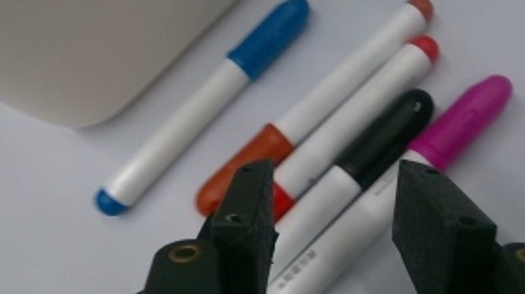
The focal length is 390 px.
Q1. Suppose a calibration error shifted a marker from the blue marker seen at column 266, row 38 to the black marker seen at column 383, row 135. In which direction is the shift, left or right?
[A] right
[B] left
A1. A

Q2. If this image loads line by line from the top down, which of the blue marker seen at column 266, row 38 or the black marker seen at column 383, row 135 appears on screen first?
[A] the blue marker
[B] the black marker
A2. A

Q3. After rotating this photo by 180 degrees, is the black marker seen at column 383, row 135 to the right or left of the blue marker seen at column 266, row 38?
[A] left
[B] right
A3. A

